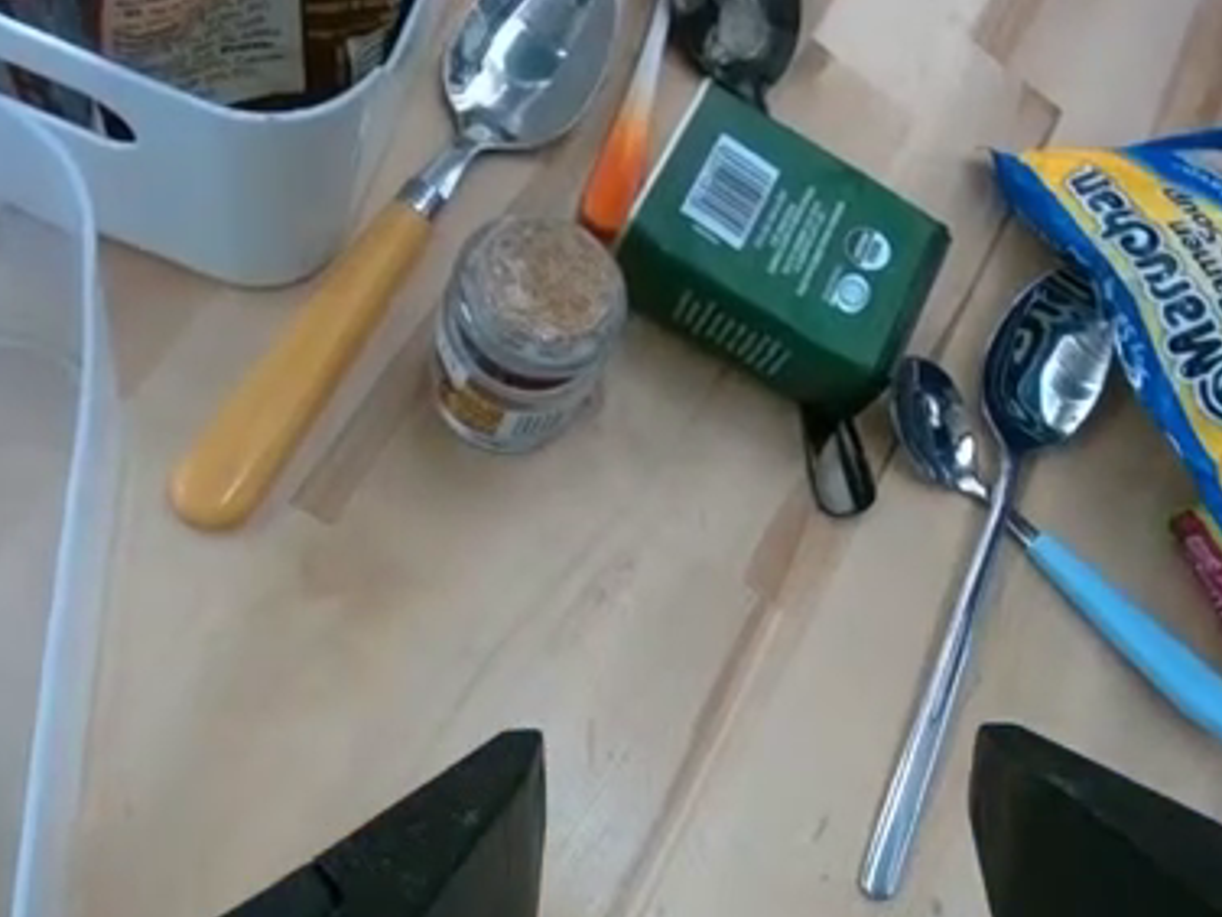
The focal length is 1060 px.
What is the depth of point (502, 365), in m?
0.232
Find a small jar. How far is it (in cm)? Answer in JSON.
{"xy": [515, 317], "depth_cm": 22.4}
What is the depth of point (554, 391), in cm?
24.2
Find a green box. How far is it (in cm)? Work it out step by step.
Position in the image: (755, 232)
Endpoints: (650, 183), (912, 333)
Size in pixels = √((912 − 650)² + (333 − 183)²) = 302 px
Real size ≈ 8.0 cm
Distance = focal length × real size / size in pixels = 1060 × 8.0 / 302 = 28.1 cm
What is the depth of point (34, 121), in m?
0.211
